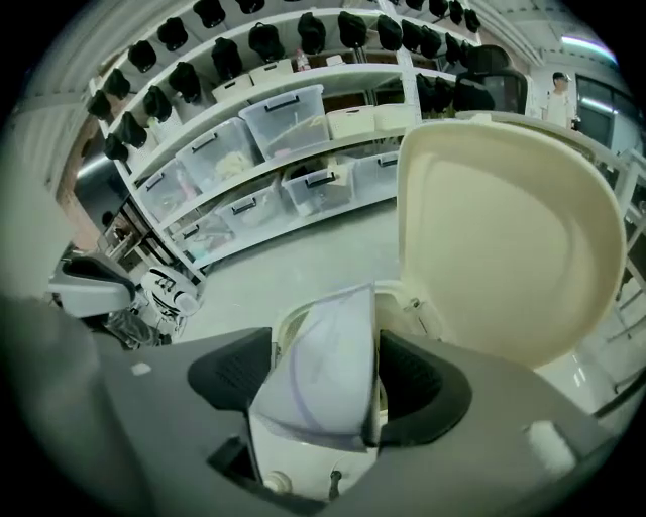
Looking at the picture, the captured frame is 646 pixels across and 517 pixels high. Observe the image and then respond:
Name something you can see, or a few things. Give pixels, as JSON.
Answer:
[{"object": "trash", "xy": [325, 369]}]

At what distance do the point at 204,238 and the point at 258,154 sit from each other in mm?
762

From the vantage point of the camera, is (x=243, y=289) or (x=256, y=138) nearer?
(x=256, y=138)

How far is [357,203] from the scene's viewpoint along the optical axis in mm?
998

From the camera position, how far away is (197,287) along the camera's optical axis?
111.1 centimetres

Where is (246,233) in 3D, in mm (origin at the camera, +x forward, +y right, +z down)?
(1029, -583, -161)

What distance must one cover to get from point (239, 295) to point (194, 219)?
0.661 meters

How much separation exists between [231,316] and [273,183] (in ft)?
2.855

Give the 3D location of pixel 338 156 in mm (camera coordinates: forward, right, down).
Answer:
(958, 86, -707)

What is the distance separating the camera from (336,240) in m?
1.053

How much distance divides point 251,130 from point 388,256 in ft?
3.271

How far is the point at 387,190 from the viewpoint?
981 mm

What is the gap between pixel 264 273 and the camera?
1015 millimetres

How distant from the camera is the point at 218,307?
90.0 cm

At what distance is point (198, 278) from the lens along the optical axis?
1146 millimetres

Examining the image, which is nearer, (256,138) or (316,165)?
(256,138)

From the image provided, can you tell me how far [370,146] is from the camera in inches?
35.48
